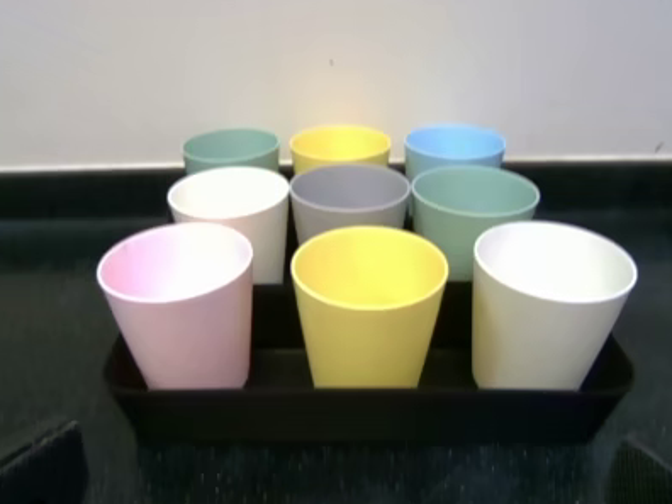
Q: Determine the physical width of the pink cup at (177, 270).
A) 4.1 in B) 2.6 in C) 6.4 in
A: B
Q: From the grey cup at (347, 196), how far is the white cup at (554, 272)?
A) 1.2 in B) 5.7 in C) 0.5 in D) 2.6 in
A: B
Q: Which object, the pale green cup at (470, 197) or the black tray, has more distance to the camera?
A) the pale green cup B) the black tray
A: A
